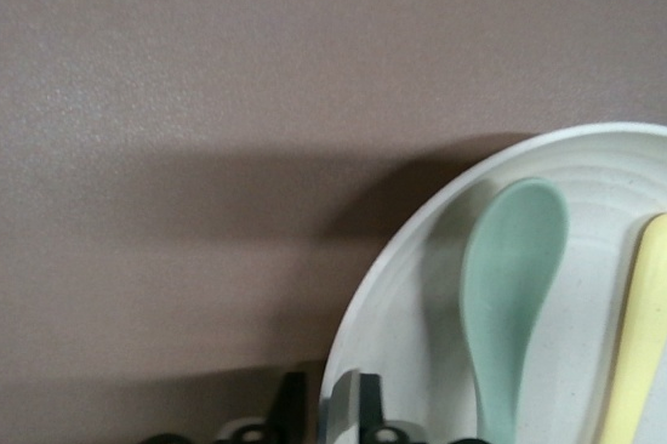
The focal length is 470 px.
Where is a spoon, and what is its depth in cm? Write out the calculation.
Pixel: (516, 245)
Opposite edges: (477, 397), (532, 178)
Apparent size = sqrt((532 - 477)**2 + (397 - 178)**2) = 226 px
Actual size ~ 7.7 cm
Depth = focal length * actual size / apparent size = 470 * 7.7 / 226 = 16.0 cm
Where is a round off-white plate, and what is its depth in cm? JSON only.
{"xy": [620, 175], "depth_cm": 17.5}
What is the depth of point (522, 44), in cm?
16.4
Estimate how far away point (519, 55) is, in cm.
16.5
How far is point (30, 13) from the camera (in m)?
0.13
